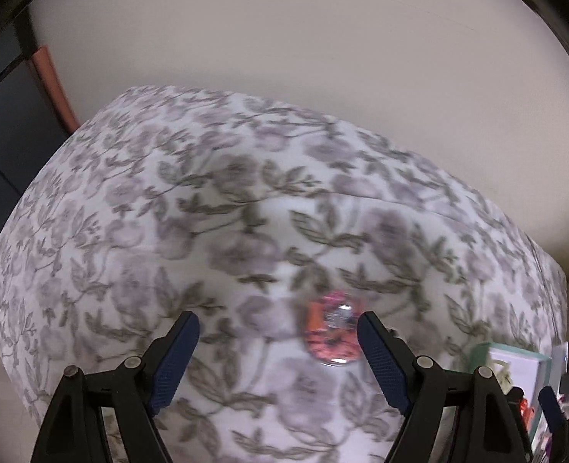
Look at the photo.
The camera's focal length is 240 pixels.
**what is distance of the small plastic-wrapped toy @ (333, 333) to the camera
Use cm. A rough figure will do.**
18 cm

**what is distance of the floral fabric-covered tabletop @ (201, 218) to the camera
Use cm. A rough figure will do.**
26 cm

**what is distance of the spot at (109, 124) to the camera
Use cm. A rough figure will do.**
38 cm

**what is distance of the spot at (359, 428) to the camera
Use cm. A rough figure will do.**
16 cm

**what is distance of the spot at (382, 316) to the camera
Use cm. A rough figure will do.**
21 cm

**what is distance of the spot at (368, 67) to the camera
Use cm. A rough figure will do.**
28 cm

